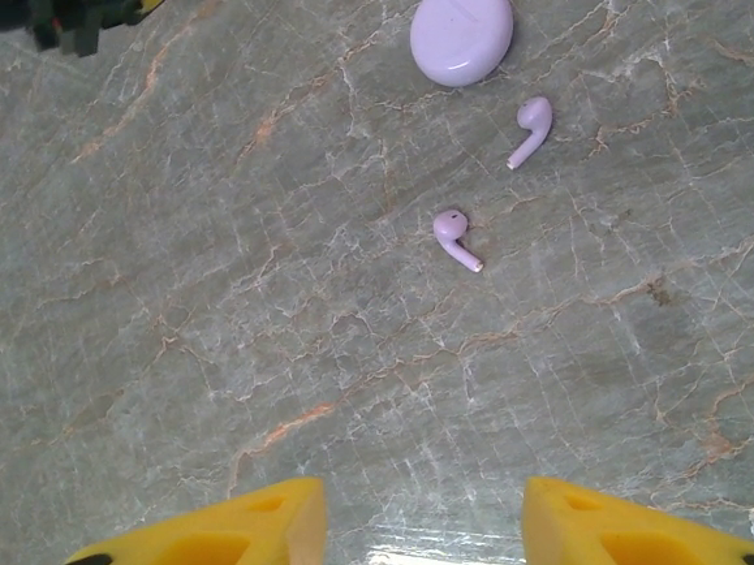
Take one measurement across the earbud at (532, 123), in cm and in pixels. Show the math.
True size ≈ 2.6 cm
Edge pixels: (526, 158), (538, 97)
Apparent size = √((538 − 526)² + (158 − 97)²) = 62 px
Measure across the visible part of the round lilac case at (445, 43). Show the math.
True size ≈ 4.8 cm
Edge pixels: (410, 43), (509, 43)
Apparent size = 509 − 410 = 99 px
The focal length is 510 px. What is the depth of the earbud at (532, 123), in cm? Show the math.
Distance = focal length × true size ÷ apparent size = 510 × 2.6 ÷ 62 = 21.4 cm
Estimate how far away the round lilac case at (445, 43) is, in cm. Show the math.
Distance = focal length × true size ÷ apparent size = 510 × 4.8 ÷ 99 = 24.7 cm
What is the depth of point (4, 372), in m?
0.414
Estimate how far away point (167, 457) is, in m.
0.333
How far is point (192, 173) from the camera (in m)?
0.328
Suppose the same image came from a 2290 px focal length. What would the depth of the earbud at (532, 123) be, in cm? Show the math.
Distance = focal length × true size ÷ apparent size = 2290 × 2.6 ÷ 62 = 96.0 cm
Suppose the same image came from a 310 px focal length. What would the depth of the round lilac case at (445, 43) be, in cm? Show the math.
Distance = focal length × true size ÷ apparent size = 310 × 4.8 ÷ 99 = 15.0 cm
